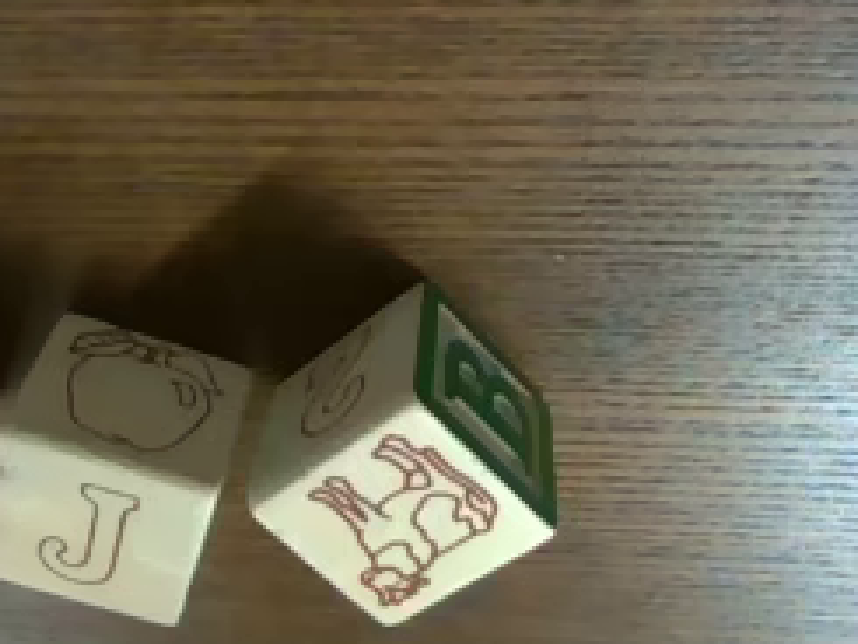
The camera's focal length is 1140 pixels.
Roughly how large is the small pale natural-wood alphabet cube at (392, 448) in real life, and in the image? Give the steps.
Actual size ≈ 4.0 cm
Opposite edges: (308, 364), (507, 562)
Apparent size = √((507 - 308)² + (562 - 364)²) = 281 px
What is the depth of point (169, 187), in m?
0.159
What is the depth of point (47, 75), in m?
0.151
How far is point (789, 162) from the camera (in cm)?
14.9
